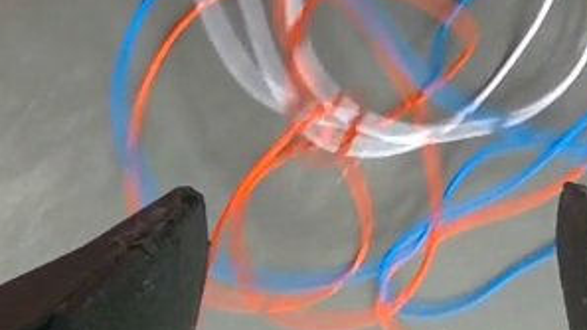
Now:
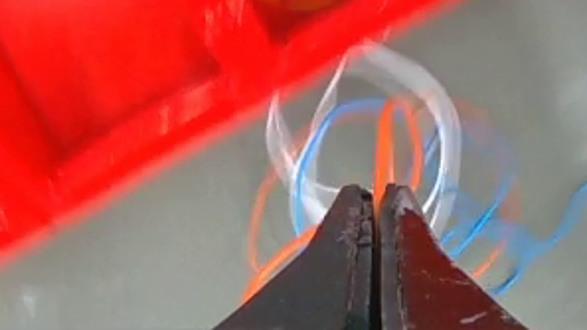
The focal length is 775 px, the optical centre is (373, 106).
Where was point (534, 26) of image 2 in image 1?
out of view
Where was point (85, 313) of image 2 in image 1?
out of view
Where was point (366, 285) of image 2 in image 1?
on the gripper
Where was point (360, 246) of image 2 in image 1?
on the gripper
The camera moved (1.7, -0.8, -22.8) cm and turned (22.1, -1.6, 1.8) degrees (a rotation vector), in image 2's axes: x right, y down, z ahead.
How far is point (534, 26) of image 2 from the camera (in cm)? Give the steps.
Same point in image 1: out of view, so can't triangulate
Estimated depth ≈ 45.3 cm
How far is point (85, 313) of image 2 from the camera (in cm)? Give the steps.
Same point in image 1: out of view, so can't triangulate
Estimated depth ≈ 41.6 cm
